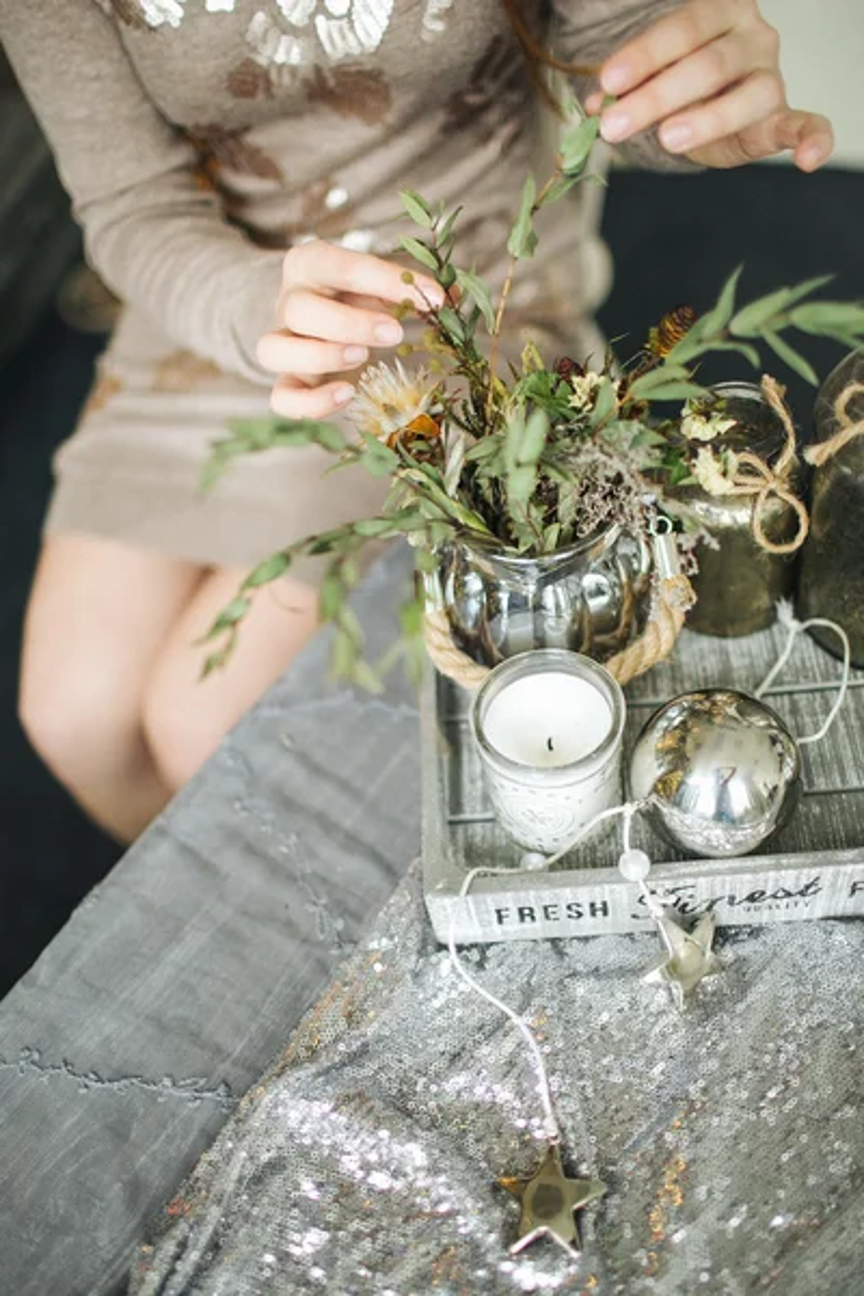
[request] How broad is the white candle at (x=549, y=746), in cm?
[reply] 6.1
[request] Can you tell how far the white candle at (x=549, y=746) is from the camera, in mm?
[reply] 762
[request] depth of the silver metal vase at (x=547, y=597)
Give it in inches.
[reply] 29.7
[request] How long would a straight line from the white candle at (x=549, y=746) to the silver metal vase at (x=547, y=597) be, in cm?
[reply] 6.4
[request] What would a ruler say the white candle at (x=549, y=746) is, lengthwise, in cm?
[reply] 8.8
